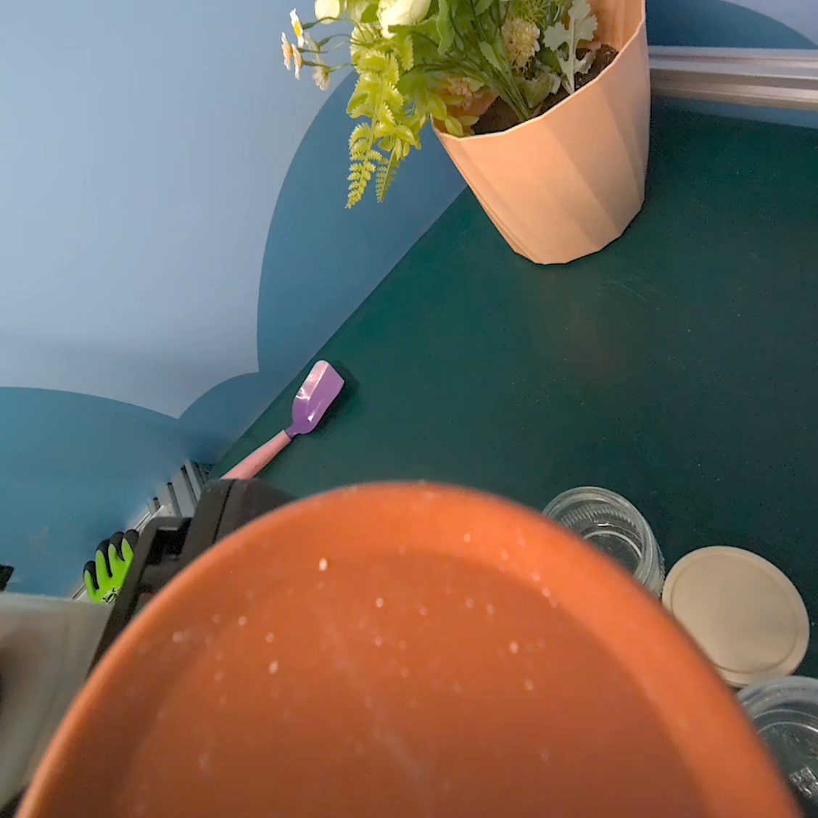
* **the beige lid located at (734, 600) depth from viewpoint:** 13 inches.
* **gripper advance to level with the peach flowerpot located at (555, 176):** 16 inches.
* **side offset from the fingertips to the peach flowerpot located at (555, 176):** 6 inches right.
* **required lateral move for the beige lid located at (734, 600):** Right.
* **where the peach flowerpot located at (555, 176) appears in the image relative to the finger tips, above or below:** Above.
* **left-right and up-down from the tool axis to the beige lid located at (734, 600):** 9 inches right / 6 inches down.
